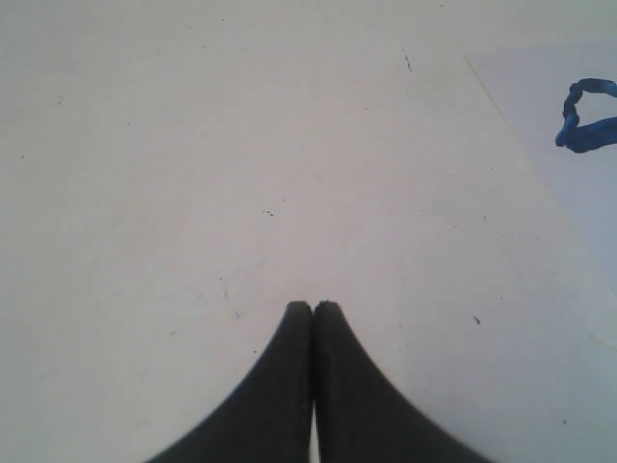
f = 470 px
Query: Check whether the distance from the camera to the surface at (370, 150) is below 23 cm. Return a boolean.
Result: False
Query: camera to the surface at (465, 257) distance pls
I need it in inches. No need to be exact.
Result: 11 in.
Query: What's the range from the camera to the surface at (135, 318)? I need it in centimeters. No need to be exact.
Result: 28 cm.
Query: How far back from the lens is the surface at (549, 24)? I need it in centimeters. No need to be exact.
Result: 49 cm.
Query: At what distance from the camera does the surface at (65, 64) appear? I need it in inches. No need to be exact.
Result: 19 in.
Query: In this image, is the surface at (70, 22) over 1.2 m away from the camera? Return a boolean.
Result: False
